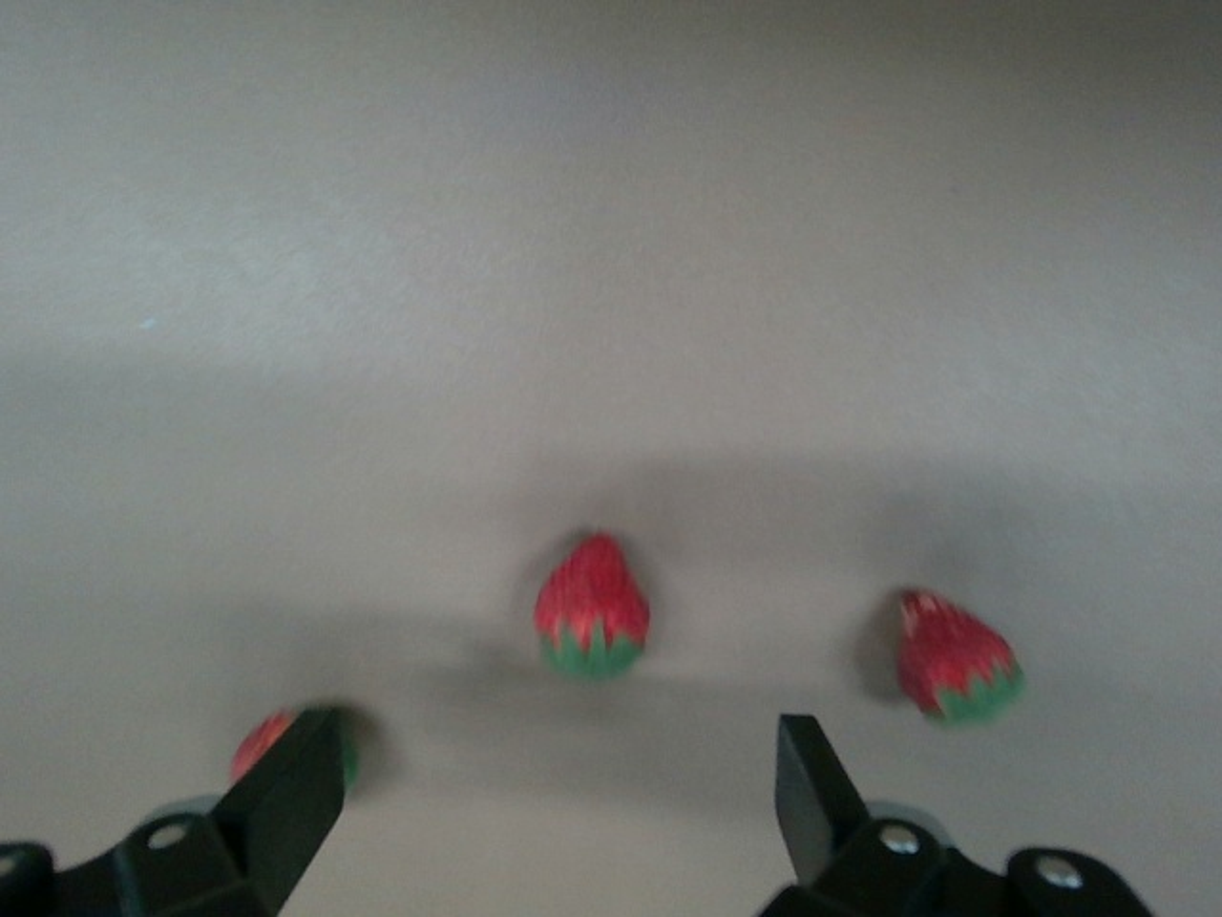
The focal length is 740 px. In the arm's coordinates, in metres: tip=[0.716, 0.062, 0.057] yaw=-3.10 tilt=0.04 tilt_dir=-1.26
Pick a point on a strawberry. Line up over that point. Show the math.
Strawberry: pixel (592, 610)
Spot straight below the gripper: (575, 677)
Offset right in the image ≈ 0.005 m
Offset up in the image ≈ 0.019 m
Image right, in the arm's axes = (cos(yaw), sin(yaw)) = (cos(-3.10), sin(-3.10)) = (-0.999, -0.042)
Image up, in the arm's axes = (-sin(yaw), cos(yaw)) = (0.042, -0.999)
Move = offset right * image right + offset up * image up = 0.005 * (-0.999, -0.042) + 0.019 * (0.042, -0.999) = (-0.004, -0.019) m
New position = tip + move = (0.716, 0.062) + (-0.004, -0.019) = (0.712, 0.043) m
Distance to move = sqrt((-0.004)^2 + (-0.019)^2) = 0.019 m
Lined up to begin with (within 0.02 m)? 0.019 < 0.02, so yes
